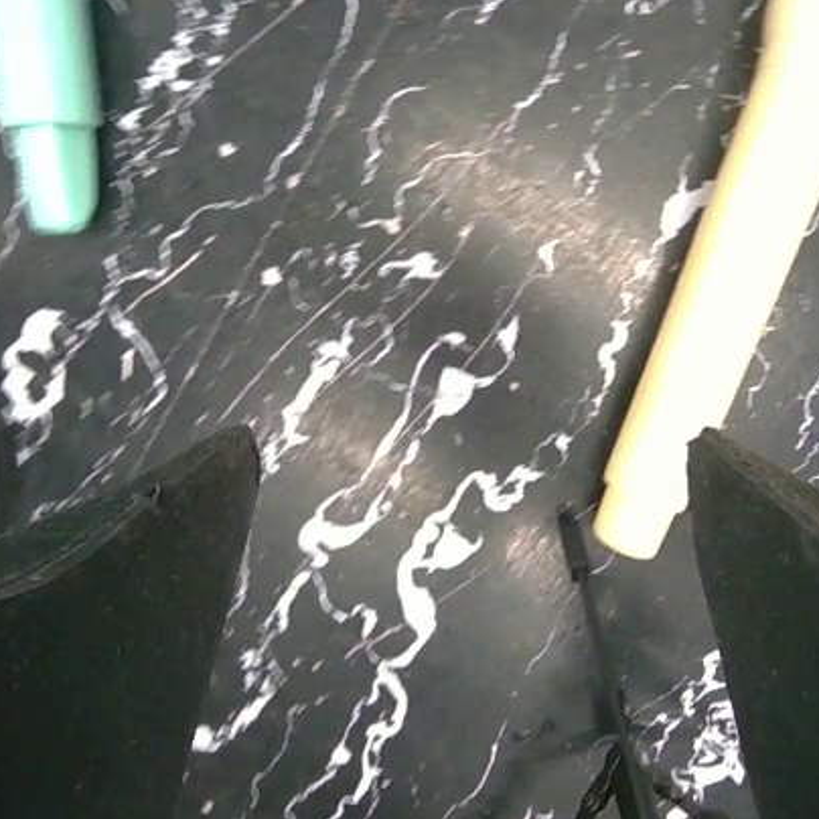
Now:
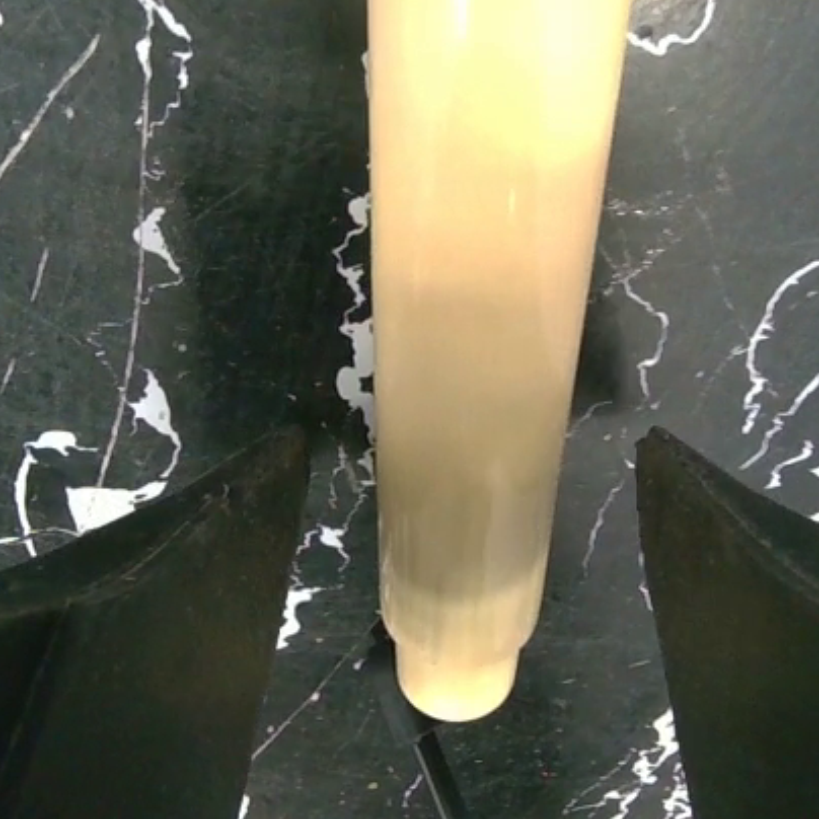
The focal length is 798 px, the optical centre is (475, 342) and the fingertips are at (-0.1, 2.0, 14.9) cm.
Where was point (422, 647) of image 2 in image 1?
[627, 488]
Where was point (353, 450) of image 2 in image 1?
[594, 390]
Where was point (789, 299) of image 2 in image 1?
out of view
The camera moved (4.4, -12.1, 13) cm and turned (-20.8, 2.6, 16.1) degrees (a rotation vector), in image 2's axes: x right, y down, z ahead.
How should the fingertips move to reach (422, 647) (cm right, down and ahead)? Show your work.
Match in image 1: (627, 488)
Lens distortion: small
Corrected for the turn = (627, 488) rotated by (20.8, -2.6, -16.1) degrees = (585, 156)
Disparity in y = 156 - 647 = -491 px
Pixels from centre = 156 - 342 = -186 px
Depth = (focal length · move down - pixels from centre · move ahead) / disparity = (798 · (-12.1) - (-186) · 13) / (-491) = (-9655.8 - (-2418)) / (-491) = -7237.8 / (-491) = 14.7 cm
Right of the camera = (x - centre x) · depth / focal length = (422 - 475) · 14.7 / 798 = -1.0 cm
Down from the camera = (y - centre y) · depth / focal length = (647 - 342) · 14.7 / 798 = 5.6 cm
From the fingertips = (right, down, depth) - fingertips = (-1.0, 5.6, 14.7) - (-0.1, 2.0, 14.9) = (-0.9, 3.6, -0.2) cm
If I closed now, would that point be between the fingertips? no
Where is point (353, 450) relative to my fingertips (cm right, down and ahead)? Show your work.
Match in image 1: (594, 390)
Lens distortion: small
Corrected for the turn = (594, 390) rotated by (20.8, -2.6, -16.1) degrees = (529, 65)
Disparity in y = 65 - 450 = -385 px
Pixels from centre = 65 - 342 = -277 px
Depth = (focal length · move down - pixels from centre · move ahead) / disparity = (798 · (-12.1) - (-277) · 13) / (-385) = (-9655.8 - (-3601)) / (-385) = -6054.8 / (-385) = 15.7 cm
Right of the camera = (x - centre x) · depth / focal length = (353 - 475) · 15.7 / 798 = -2.4 cm
Down from the camera = (y - centre y) · depth / focal length = (450 - 342) · 15.7 / 798 = 2.1 cm
From the fingertips = (right, down, depth) - fingertips = (-2.4, 2.1, 15.7) - (-0.1, 2.0, 14.9) = (-2.3, 0.1, 0.8) cm
If I closed now, would that point be between the fingertips? maybe
